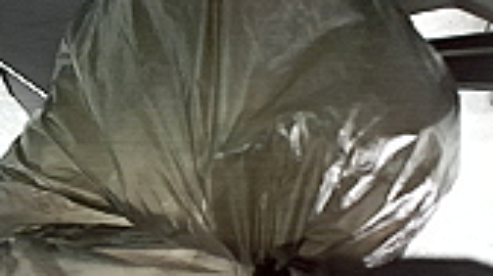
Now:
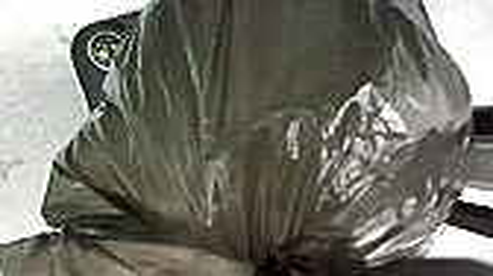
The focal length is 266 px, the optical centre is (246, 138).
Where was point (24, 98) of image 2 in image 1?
out of view
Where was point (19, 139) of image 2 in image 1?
out of view
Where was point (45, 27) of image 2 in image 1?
out of view
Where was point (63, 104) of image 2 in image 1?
out of view
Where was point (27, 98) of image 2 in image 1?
out of view
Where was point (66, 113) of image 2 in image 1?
out of view
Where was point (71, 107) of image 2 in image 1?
out of view
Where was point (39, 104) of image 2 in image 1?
out of view
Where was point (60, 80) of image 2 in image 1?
out of view
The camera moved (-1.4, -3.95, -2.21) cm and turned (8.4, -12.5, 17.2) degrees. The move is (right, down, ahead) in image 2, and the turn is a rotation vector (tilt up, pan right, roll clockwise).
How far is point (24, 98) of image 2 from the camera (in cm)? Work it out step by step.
In image 1: out of view, so can't triangulate
Estimated depth ≈ 63.1 cm
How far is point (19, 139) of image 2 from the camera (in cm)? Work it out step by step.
In image 1: out of view, so can't triangulate
Estimated depth ≈ 62.7 cm
